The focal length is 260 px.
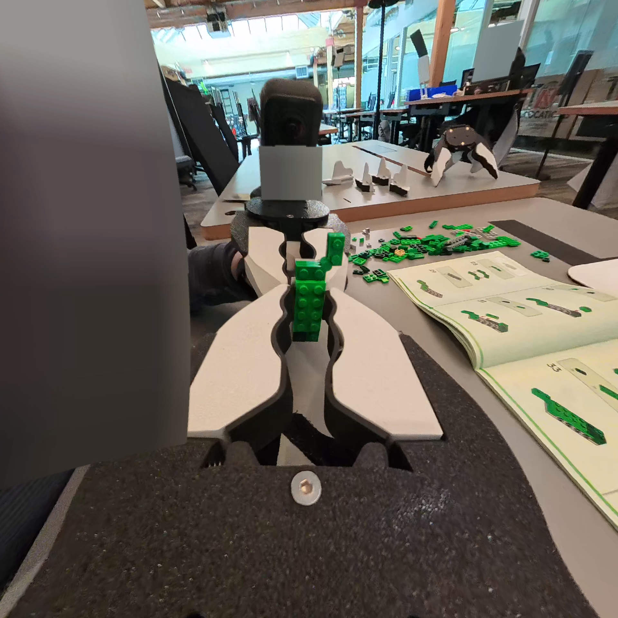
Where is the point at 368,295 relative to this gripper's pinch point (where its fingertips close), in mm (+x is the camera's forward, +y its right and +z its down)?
(204, 80, -9)

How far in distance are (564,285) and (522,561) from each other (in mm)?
385

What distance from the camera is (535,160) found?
3612 mm

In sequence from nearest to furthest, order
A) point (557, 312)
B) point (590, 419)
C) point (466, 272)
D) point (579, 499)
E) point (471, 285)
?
point (579, 499) → point (590, 419) → point (557, 312) → point (471, 285) → point (466, 272)

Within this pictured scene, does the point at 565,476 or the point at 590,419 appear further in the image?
the point at 590,419

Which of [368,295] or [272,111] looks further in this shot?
[368,295]

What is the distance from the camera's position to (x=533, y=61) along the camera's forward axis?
396.7 cm

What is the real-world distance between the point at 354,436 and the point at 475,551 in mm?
32

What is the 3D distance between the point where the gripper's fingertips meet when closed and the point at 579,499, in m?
0.208

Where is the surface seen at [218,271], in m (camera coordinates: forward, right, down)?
(0.280, -0.098, -0.041)

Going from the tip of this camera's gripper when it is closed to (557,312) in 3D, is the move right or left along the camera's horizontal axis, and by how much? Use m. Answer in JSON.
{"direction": "right", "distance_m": 0.243}

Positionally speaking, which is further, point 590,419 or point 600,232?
point 600,232

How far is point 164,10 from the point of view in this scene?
4.975 metres

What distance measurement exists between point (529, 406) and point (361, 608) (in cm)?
23.8

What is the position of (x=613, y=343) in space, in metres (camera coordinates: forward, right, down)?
(0.243, 0.286, 0.032)

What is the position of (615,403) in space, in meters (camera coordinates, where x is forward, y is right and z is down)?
(0.199, 0.236, 0.073)

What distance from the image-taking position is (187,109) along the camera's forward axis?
0.850 m

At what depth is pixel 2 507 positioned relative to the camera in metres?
0.164

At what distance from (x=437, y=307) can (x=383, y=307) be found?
61mm

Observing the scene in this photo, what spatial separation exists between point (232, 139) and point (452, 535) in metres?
3.415

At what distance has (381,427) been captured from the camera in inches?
2.52

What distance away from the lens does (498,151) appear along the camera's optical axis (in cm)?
270.7

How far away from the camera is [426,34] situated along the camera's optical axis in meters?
4.684

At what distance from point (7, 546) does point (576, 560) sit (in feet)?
1.096

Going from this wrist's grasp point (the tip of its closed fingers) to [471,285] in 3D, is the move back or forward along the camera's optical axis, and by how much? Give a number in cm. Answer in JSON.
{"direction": "forward", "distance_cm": 19.6}

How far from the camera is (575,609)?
0.040 meters

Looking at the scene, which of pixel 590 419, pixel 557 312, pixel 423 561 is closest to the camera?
pixel 423 561
